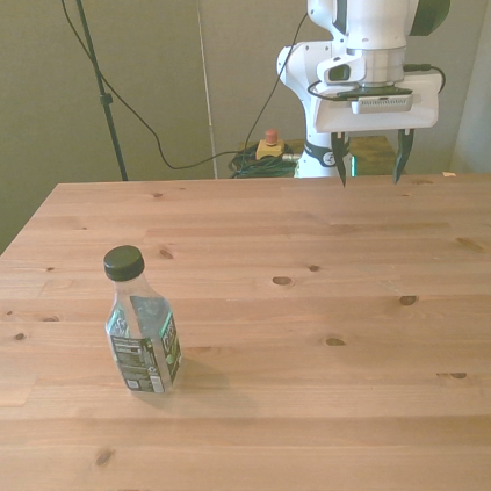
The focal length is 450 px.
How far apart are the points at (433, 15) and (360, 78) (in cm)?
16.2
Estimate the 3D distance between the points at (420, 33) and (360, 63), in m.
0.15
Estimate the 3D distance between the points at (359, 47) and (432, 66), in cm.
12.2
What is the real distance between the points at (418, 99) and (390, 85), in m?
0.05
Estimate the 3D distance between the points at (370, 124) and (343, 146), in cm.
5.5
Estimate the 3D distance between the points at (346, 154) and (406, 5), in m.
0.23
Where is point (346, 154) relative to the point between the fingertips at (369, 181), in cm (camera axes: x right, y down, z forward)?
-4.5, -4.1, -3.2
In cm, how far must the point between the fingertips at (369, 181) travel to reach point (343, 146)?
8.4
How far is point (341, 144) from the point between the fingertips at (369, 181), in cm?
8.8
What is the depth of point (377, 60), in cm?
63.7
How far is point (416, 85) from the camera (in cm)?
67.5
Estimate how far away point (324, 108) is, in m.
0.69
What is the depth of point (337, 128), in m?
0.71
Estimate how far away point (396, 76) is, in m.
0.65
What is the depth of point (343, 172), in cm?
74.7
